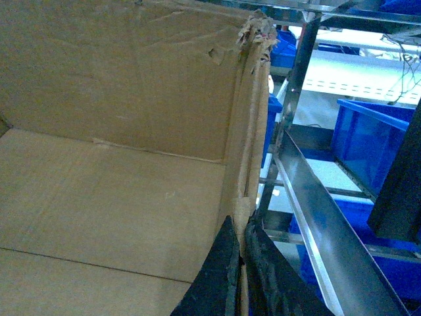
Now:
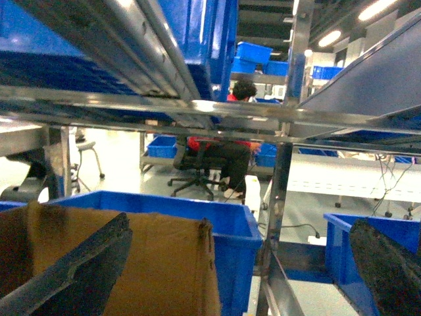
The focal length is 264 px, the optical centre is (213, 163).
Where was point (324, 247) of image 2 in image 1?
[332, 131]
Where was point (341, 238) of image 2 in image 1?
[350, 122]
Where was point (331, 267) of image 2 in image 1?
[335, 148]
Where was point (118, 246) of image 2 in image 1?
on the gripper
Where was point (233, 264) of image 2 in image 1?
hidden
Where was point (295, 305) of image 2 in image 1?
[303, 164]
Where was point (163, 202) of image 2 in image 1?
hidden
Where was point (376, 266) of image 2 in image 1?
on the gripper
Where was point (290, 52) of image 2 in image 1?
out of view
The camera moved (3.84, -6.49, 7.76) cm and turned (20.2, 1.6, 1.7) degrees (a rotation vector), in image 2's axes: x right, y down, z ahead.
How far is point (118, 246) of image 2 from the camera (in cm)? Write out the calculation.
In image 1: it moves with the camera, so can't triangulate
Estimated depth ≈ 8.6 cm
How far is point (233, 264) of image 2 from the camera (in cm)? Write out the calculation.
In image 1: hidden, so can't triangulate
Estimated depth ≈ 48.0 cm
